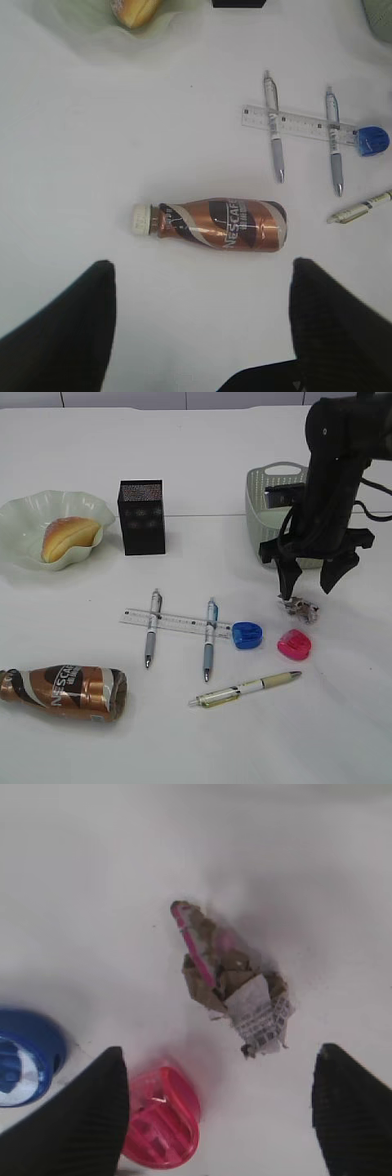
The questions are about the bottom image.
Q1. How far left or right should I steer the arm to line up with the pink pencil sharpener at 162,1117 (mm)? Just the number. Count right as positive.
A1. -23

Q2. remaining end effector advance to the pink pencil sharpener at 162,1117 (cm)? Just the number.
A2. 3.3

